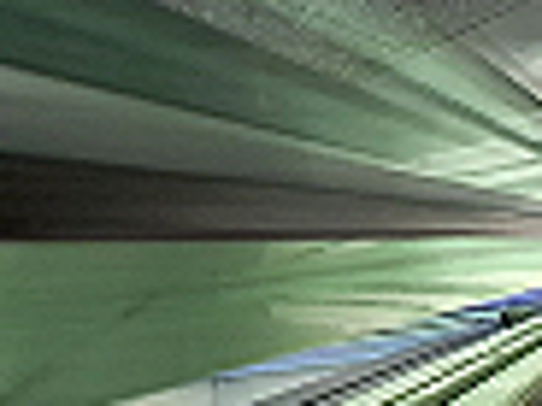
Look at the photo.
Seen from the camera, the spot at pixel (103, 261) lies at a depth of 16.3 centimeters.
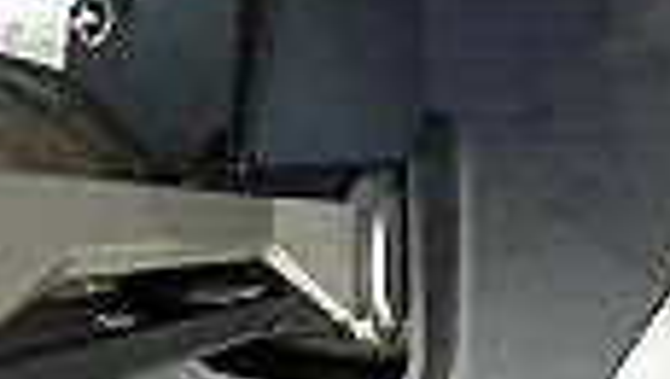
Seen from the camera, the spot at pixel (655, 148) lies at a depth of 36.3 centimeters.
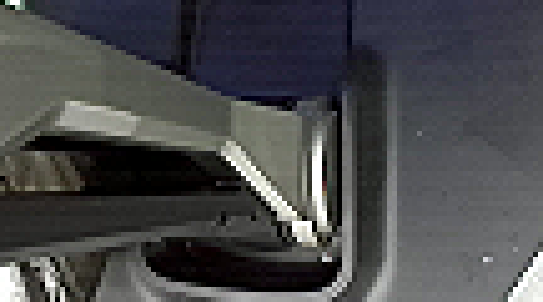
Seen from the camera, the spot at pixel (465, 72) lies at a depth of 37.9 centimeters.
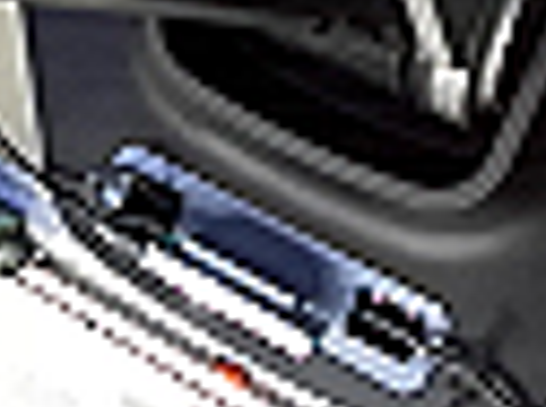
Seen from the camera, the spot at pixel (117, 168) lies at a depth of 53.2 centimeters.
